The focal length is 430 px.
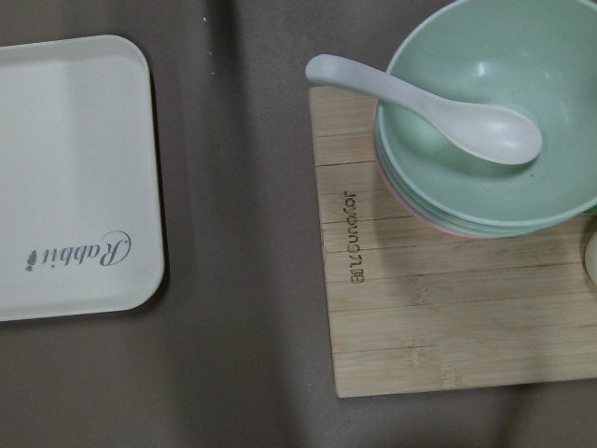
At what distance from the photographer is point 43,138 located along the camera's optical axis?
359 mm

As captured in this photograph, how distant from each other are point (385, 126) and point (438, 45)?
0.210 ft

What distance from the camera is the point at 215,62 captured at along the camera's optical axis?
35.7cm

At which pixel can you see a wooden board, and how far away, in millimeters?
(438, 309), 331 millimeters

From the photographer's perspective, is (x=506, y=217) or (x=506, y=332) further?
(x=506, y=332)

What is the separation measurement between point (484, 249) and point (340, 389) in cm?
15.5

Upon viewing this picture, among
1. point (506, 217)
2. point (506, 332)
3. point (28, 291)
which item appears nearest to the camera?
point (506, 217)

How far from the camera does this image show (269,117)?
0.352 meters

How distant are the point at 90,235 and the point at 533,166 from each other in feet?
1.086

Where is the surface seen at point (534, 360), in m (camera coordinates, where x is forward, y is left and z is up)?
(0.327, -0.179, -0.105)

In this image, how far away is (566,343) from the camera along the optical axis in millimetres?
327

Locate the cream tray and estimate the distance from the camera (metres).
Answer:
(76, 178), 0.356 metres

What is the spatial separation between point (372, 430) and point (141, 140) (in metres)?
0.296

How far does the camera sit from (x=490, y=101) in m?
0.282

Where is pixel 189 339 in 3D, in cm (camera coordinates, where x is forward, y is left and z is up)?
(34.4, 8.8, -9.3)

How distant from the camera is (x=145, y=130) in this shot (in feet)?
1.165

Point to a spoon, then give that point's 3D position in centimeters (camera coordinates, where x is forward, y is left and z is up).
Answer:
(438, 104), at (26.3, -8.5, 7.2)

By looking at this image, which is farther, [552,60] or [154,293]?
[154,293]

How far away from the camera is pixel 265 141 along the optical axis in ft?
1.152

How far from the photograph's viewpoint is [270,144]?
0.351 meters
